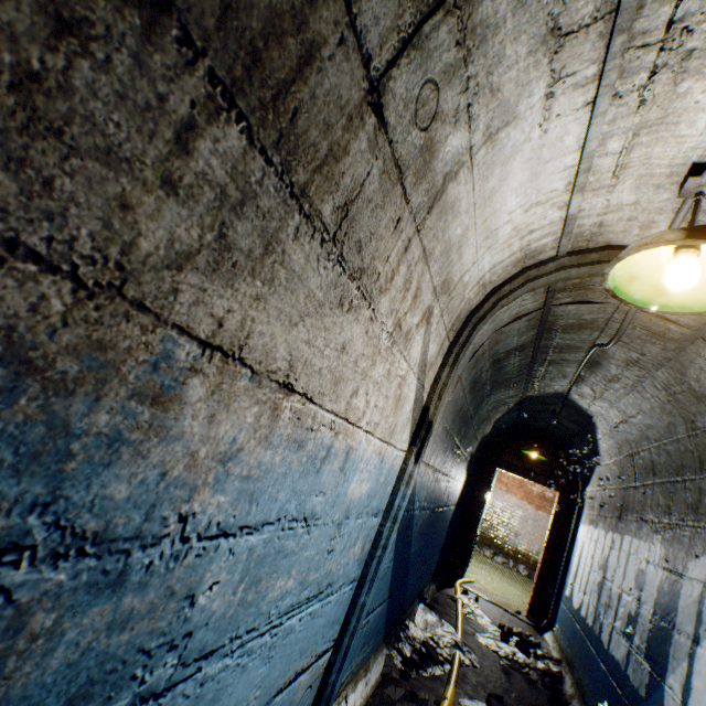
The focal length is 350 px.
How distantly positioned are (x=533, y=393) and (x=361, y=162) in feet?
14.9

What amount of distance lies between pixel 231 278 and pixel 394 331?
0.79m

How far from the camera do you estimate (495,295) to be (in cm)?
209

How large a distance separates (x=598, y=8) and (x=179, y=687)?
203 cm

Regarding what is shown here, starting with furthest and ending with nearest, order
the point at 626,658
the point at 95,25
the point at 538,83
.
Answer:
the point at 626,658 > the point at 538,83 > the point at 95,25

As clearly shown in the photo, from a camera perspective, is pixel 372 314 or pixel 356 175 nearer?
pixel 356 175

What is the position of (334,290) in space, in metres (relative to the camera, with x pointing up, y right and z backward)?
(0.16, -0.05, -0.89)

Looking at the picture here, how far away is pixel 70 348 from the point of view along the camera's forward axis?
42 cm

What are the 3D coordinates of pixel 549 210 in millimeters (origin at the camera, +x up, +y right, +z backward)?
(680, 937, -1681)

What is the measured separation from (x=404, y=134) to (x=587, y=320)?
2414 millimetres

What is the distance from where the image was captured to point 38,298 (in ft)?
1.26

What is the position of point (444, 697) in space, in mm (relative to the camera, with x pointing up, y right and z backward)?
(-2625, 693, -2688)

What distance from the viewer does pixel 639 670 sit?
102 inches

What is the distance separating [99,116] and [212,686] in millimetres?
1207

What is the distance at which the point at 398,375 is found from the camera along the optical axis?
58.3 inches

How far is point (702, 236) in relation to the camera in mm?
1121

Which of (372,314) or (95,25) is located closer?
(95,25)

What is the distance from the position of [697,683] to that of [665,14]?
10.3ft

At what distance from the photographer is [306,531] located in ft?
3.65

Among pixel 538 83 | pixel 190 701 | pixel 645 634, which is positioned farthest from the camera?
pixel 645 634

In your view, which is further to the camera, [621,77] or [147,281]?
[621,77]

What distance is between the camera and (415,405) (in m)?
1.83

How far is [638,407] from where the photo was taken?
328 centimetres
